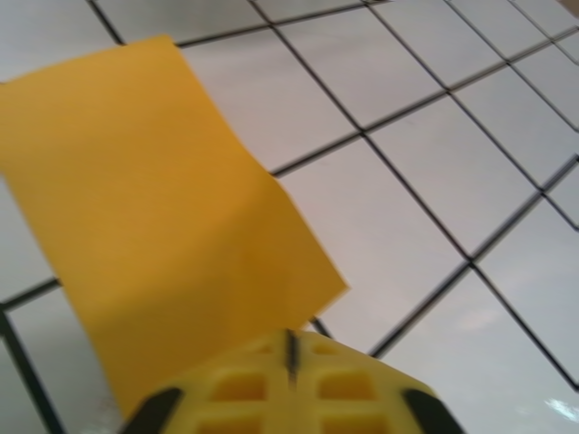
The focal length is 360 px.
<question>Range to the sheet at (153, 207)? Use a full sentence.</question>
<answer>The sheet at (153, 207) has a depth from the camera of 16.1 cm.</answer>
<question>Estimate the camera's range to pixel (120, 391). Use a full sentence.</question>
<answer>The distance from the camera to pixel (120, 391) comes out to 12.8 cm.</answer>
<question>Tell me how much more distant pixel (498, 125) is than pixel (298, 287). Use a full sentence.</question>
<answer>Taking pixel (298, 287) as the reference, pixel (498, 125) is farther away by 10.7 cm.</answer>
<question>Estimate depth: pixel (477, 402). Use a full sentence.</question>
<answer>The camera sees pixel (477, 402) at a depth of 16.8 cm.</answer>
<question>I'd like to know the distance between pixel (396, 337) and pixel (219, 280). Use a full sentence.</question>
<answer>The distance of pixel (396, 337) from pixel (219, 280) is about 8.8 cm.</answer>
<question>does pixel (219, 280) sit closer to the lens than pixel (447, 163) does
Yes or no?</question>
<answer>yes</answer>
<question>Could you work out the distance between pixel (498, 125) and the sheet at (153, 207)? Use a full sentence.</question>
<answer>From pixel (498, 125) to the sheet at (153, 207) it is 25.7 cm.</answer>
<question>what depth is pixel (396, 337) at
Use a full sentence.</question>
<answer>Relative to the camera, pixel (396, 337) sits at a depth of 17.0 cm.</answer>
